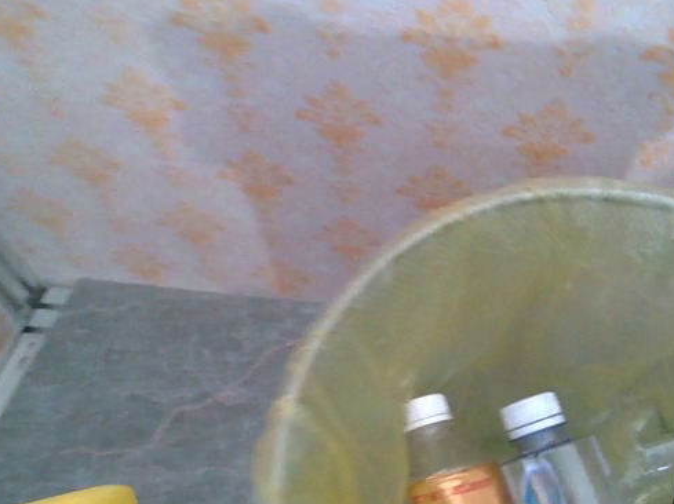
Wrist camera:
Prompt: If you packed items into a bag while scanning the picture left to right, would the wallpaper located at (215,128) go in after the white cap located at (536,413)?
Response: no

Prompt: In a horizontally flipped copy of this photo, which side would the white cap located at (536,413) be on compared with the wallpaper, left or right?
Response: left

